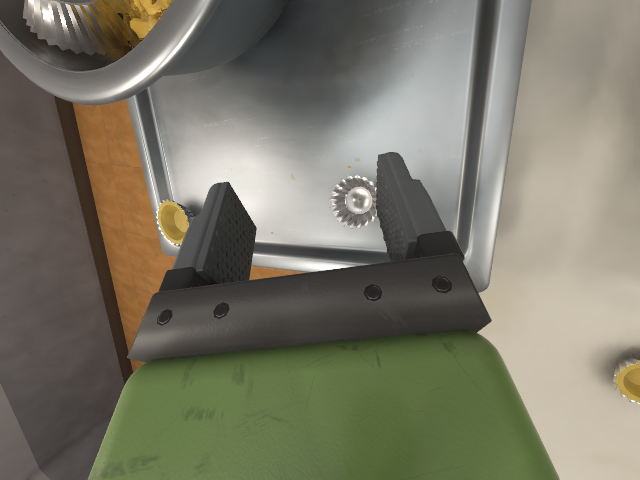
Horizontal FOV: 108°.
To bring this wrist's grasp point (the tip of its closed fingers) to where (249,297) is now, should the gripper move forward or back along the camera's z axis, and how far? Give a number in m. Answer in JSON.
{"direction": "back", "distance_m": 0.061}

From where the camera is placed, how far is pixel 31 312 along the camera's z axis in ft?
5.435

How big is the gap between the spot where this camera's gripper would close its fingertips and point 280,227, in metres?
0.156

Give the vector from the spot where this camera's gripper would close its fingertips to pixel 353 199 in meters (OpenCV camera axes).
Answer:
(0.040, -0.017, 0.106)

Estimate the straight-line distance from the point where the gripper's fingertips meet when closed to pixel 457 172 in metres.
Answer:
0.143

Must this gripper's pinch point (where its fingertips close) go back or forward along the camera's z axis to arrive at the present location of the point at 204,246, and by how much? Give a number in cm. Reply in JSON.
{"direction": "back", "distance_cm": 3.6}

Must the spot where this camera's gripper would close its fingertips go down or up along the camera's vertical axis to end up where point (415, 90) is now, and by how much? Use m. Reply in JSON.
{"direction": "up", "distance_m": 0.099}

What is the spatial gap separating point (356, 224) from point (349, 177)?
0.146 ft

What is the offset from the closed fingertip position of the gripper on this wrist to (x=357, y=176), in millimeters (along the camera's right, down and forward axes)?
(40, -34, 84)

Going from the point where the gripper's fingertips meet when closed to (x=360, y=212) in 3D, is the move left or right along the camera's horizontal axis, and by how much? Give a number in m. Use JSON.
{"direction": "right", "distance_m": 0.047}

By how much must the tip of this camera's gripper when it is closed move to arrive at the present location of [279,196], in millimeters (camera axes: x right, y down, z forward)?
(-40, -26, 140)

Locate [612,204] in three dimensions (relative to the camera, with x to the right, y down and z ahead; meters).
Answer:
(0.252, -0.031, 0.202)

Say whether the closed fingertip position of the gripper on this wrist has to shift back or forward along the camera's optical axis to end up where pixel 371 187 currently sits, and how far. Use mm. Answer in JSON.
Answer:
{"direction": "forward", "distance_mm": 87}

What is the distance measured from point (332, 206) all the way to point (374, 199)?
1.60 inches

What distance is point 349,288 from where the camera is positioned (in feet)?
0.212

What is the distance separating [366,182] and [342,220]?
42 millimetres

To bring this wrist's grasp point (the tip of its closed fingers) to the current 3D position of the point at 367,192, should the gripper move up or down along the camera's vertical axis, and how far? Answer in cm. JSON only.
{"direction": "up", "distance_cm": 2.2}

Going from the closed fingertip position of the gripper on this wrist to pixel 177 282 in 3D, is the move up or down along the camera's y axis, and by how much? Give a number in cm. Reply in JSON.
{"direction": "down", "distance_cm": 3.9}

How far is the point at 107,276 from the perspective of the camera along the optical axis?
2.038 meters

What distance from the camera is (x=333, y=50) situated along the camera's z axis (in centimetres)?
20.9
